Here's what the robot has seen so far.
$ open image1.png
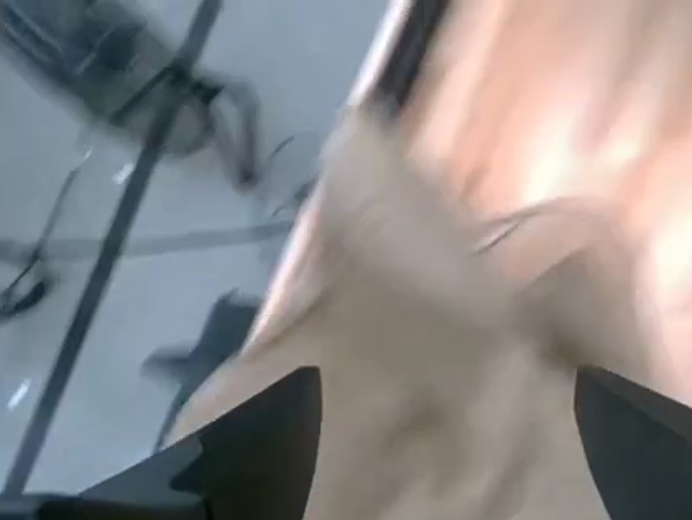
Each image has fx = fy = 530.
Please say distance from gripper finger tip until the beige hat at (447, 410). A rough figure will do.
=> ~23 cm.
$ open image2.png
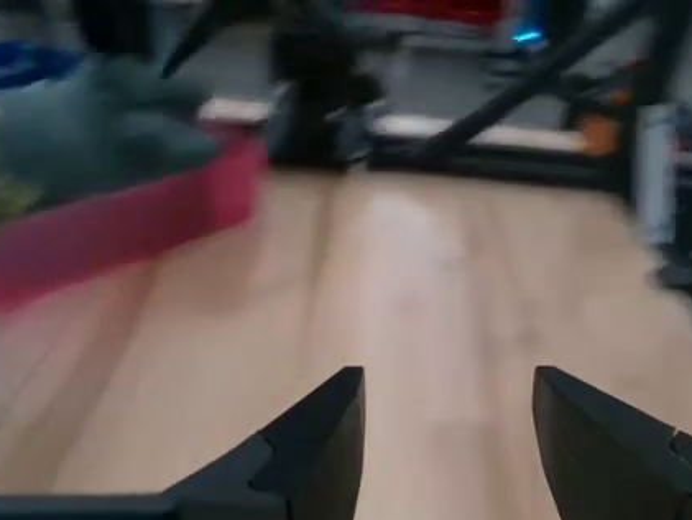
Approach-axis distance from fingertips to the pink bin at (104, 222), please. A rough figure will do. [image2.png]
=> ~30 cm.
